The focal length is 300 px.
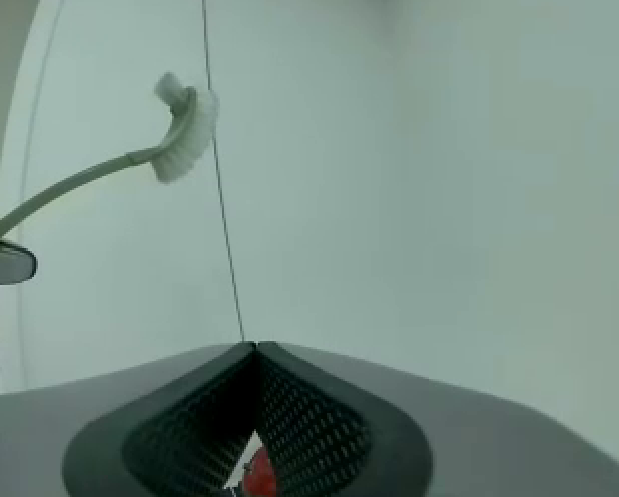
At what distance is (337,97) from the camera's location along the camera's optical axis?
43.43 inches

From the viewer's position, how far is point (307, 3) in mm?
1031

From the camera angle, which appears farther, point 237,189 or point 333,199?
point 333,199

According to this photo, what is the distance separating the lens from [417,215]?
1.188 m

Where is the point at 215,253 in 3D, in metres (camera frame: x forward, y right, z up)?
(0.969, -0.307, -0.022)

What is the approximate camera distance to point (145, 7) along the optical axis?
2.601 ft

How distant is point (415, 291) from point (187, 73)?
3.907 ft

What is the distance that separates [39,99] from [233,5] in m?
0.815

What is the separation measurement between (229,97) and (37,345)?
1.086 meters

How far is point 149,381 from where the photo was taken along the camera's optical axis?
0.264 ft

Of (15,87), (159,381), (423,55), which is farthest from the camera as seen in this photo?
(423,55)

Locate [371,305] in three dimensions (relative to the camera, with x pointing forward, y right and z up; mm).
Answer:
(1206, 243, -225)

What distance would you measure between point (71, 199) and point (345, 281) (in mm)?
999

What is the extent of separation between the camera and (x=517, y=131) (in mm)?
778

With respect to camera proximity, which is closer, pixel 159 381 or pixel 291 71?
pixel 159 381

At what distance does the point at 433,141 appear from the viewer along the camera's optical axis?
1.083 m

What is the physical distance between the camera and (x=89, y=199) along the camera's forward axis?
80.4 centimetres

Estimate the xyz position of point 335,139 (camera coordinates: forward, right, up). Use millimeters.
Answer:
(1108, 106, 411)

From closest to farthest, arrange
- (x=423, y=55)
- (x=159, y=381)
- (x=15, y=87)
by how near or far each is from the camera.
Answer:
(x=159, y=381), (x=15, y=87), (x=423, y=55)

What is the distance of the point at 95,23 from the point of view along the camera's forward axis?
732 mm

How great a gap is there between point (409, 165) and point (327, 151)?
14.40 inches

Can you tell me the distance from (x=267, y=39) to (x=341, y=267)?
0.924 m

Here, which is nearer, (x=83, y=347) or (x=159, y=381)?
(x=159, y=381)
